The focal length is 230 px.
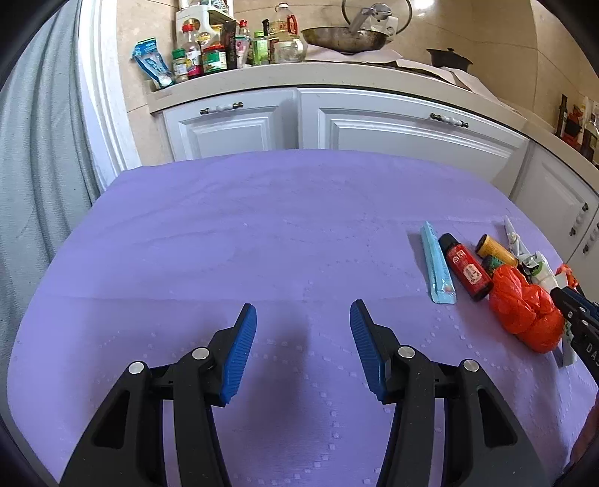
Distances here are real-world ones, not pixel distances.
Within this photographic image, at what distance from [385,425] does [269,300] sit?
0.12 metres

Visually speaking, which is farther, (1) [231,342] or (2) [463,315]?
(2) [463,315]

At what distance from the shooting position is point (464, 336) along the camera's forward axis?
0.428 feet

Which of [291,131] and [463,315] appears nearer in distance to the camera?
[463,315]

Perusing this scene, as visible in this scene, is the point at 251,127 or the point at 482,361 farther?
the point at 251,127

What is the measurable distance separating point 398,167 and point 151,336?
0.38 meters

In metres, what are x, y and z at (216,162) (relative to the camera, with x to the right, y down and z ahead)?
(-0.140, -0.148, 0.339)

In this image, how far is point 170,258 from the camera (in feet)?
0.64

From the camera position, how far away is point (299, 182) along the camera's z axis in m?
0.28

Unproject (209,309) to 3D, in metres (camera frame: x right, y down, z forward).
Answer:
(-0.068, 0.043, 0.156)

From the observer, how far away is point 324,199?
25.5 cm

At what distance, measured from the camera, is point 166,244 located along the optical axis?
208mm

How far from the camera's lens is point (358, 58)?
467 millimetres

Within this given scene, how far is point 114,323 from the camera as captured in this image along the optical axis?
0.460 ft

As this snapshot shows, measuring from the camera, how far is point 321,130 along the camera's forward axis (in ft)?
1.63

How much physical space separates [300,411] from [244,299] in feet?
0.29

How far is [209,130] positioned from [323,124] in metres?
0.31

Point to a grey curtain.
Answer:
(36, 168)
